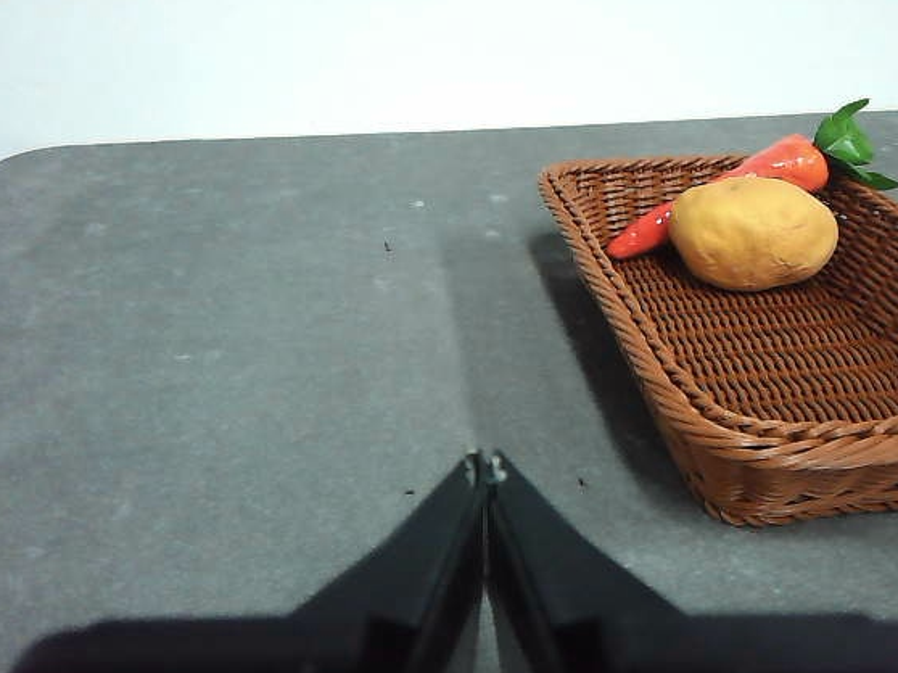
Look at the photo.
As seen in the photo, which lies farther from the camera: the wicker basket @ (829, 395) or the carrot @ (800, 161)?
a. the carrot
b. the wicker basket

a.

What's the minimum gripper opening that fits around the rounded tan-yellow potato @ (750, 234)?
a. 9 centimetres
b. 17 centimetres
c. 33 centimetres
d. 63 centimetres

a.

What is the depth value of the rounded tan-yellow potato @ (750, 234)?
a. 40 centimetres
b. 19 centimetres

a.

